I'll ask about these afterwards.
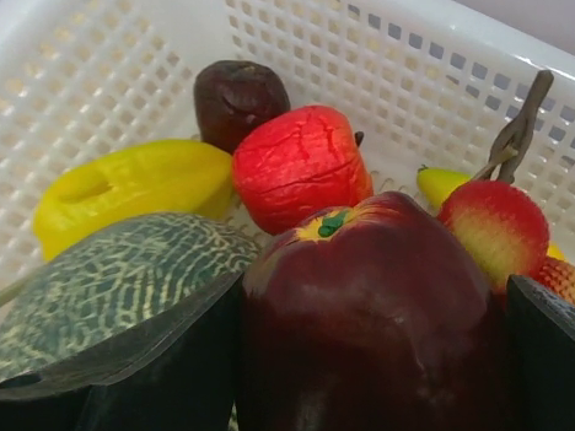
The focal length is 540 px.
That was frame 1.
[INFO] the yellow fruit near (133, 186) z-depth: 10.3 inches
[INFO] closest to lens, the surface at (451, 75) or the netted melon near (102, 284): the netted melon near (102, 284)
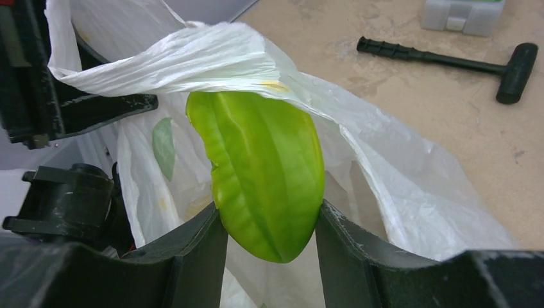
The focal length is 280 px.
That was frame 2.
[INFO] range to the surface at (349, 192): 13.0 inches
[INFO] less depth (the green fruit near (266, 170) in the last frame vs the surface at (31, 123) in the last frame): the green fruit near (266, 170) in the last frame
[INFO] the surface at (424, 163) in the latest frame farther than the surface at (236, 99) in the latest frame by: 6.9 inches
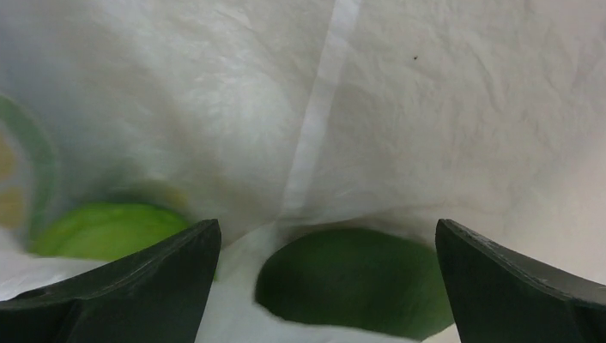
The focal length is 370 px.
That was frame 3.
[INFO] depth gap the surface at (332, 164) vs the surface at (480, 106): 0.9 inches
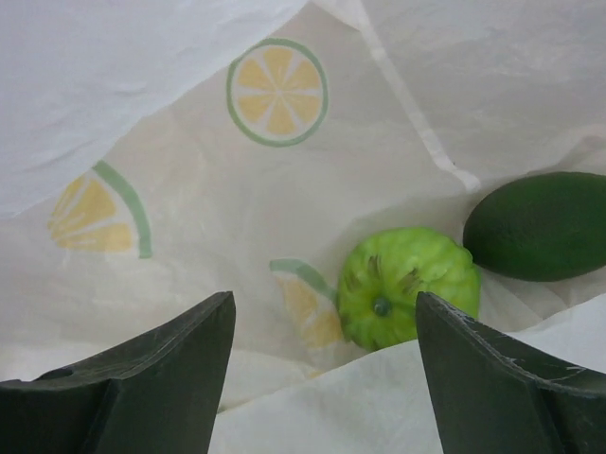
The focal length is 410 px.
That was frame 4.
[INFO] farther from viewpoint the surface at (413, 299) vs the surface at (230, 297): the surface at (413, 299)
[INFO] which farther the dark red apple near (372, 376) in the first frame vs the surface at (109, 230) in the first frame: the surface at (109, 230) in the first frame
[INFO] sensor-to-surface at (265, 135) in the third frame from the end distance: 4.5 inches
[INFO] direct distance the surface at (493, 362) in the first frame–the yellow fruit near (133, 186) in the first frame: 7.6 inches
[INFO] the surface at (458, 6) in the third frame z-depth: 4.8 inches
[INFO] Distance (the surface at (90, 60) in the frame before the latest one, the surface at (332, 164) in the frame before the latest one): 4.1 inches
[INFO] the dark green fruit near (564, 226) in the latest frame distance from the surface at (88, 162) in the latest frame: 13.1 inches
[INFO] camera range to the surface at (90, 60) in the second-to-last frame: 5.8 inches
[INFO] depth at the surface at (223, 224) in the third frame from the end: 4.6 inches
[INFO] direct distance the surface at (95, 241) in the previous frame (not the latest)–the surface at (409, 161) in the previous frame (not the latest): 5.4 inches
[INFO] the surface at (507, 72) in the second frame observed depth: 12.3 inches
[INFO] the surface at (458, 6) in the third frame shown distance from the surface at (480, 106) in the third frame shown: 1.6 inches
